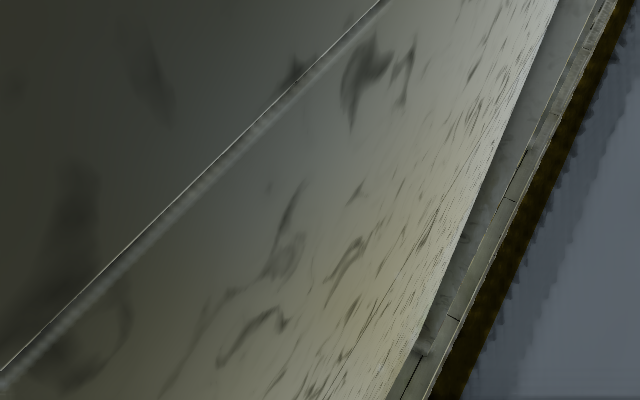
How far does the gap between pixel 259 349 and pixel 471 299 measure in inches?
52.13

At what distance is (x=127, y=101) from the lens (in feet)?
0.26

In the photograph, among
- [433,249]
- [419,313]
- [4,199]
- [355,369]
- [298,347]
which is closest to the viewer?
[4,199]

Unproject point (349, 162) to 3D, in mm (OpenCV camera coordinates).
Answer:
(10, -13, 188)

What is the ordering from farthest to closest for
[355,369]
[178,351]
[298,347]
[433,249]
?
[433,249] → [355,369] → [298,347] → [178,351]

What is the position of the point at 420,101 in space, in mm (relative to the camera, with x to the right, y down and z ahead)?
(45, -44, 243)

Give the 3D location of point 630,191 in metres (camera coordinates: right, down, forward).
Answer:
(0.098, -0.003, 0.174)

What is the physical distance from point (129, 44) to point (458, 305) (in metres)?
1.56

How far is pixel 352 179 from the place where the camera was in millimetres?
201

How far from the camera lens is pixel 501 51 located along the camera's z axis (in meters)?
0.41

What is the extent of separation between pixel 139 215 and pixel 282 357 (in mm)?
147

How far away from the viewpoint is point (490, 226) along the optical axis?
172.3 centimetres

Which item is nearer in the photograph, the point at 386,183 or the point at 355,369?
the point at 386,183

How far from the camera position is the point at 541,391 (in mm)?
160

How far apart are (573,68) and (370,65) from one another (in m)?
2.39

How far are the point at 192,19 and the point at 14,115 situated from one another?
3.1cm

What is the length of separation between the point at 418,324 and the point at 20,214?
111.0 cm

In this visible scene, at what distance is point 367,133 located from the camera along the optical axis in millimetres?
192

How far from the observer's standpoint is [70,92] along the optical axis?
68 millimetres

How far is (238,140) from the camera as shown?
0.376 ft

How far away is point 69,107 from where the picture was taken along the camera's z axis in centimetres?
6.9

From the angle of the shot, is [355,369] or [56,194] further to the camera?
[355,369]

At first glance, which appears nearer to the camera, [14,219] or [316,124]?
[14,219]
